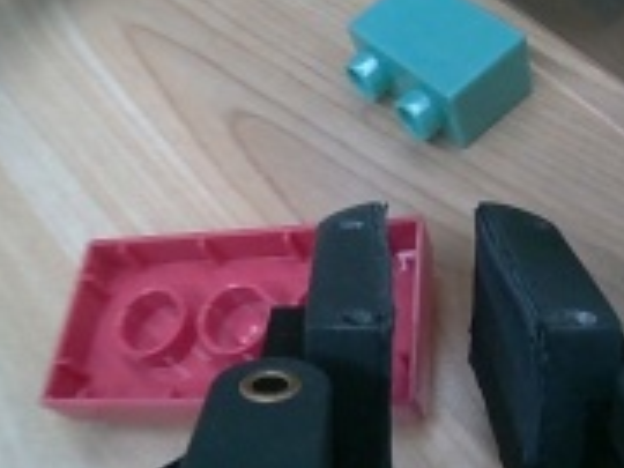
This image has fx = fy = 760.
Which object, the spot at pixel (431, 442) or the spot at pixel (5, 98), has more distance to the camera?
The spot at pixel (5, 98)
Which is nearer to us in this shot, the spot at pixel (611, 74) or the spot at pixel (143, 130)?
The spot at pixel (611, 74)
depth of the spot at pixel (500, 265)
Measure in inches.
3.4 in
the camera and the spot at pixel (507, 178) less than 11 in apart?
Yes
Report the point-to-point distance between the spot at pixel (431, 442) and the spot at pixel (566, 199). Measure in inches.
1.9 in
